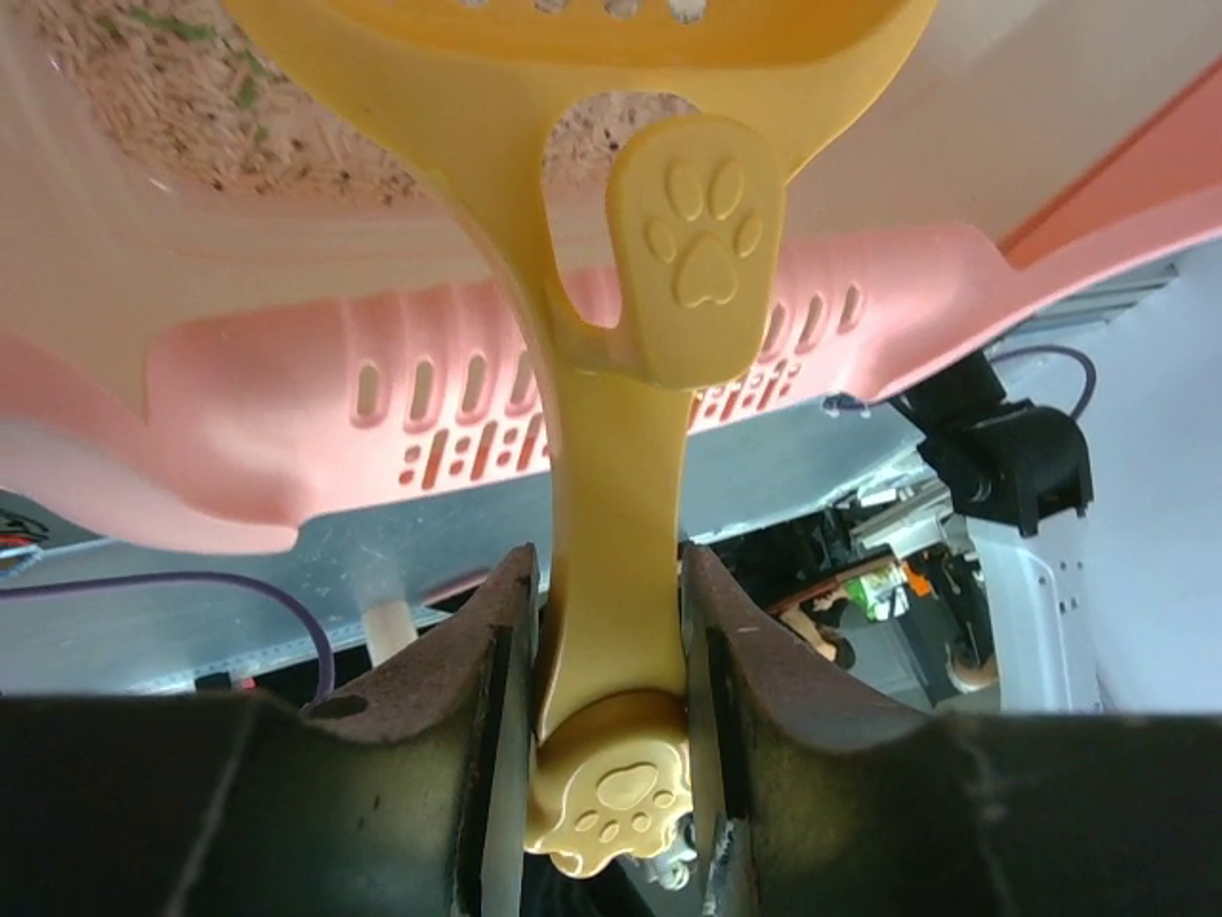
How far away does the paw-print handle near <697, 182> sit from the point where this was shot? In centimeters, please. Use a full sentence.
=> In this image, the depth of the paw-print handle near <697, 182> is roughly 8.2 centimeters.
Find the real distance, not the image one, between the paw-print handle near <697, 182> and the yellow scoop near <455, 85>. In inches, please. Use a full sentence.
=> distance from the paw-print handle near <697, 182> to the yellow scoop near <455, 85> is roughly 1.2 inches
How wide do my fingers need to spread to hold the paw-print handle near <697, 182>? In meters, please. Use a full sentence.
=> The true width of the paw-print handle near <697, 182> is 0.019 meters.
